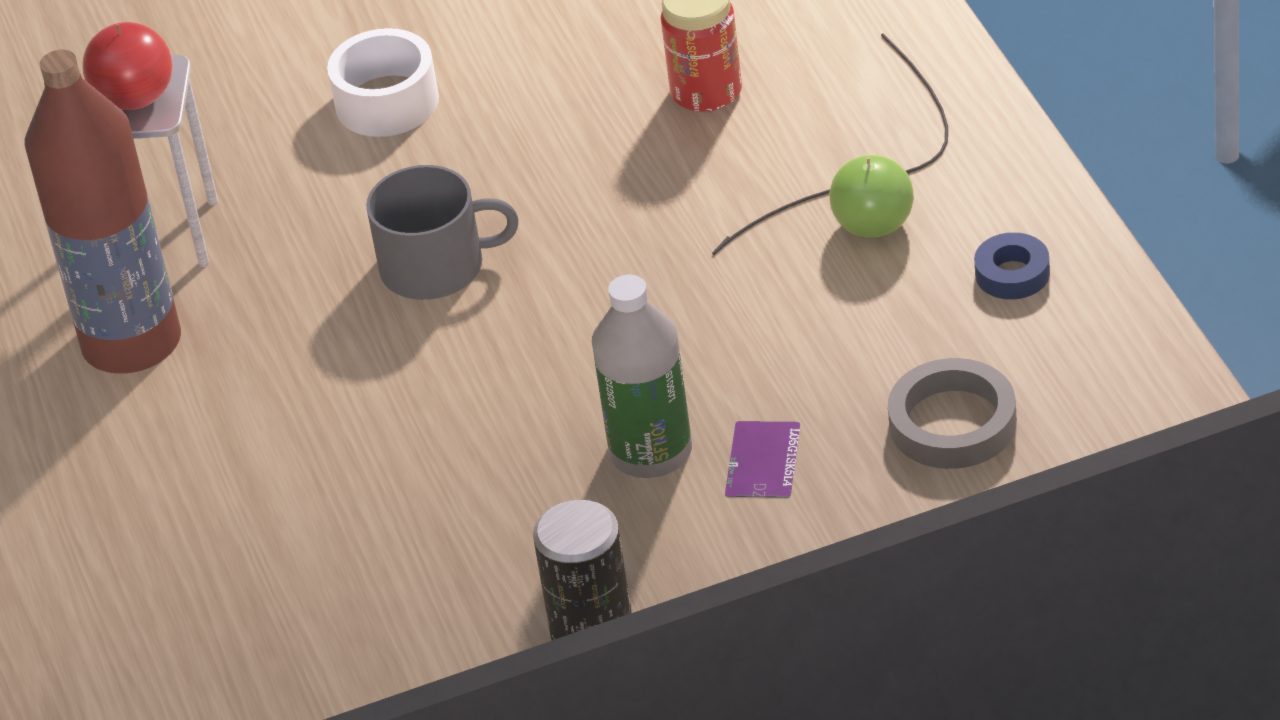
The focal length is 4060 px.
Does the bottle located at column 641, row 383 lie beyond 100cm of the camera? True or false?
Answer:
true
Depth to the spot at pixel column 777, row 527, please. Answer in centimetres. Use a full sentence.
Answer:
Seen from the camera, the spot at pixel column 777, row 527 lies at a depth of 326cm.
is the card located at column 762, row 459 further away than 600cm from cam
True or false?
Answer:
false
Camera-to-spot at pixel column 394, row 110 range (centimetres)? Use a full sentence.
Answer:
The depth of the spot at pixel column 394, row 110 is 364cm.
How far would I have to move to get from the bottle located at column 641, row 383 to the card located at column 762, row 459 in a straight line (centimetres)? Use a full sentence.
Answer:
The direct distance between the bottle located at column 641, row 383 and the card located at column 762, row 459 works out to 14cm.
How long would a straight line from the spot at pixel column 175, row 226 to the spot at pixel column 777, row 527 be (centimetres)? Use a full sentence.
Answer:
Going straight from the spot at pixel column 175, row 226 to the spot at pixel column 777, row 527 covers 67cm.
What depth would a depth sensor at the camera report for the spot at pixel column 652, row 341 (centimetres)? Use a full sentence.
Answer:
Relative to the camera, the spot at pixel column 652, row 341 sits at a depth of 323cm.
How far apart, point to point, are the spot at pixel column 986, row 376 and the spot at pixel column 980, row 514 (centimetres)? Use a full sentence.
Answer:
The segment joining the spot at pixel column 986, row 376 and the spot at pixel column 980, row 514 has a length of 47cm.
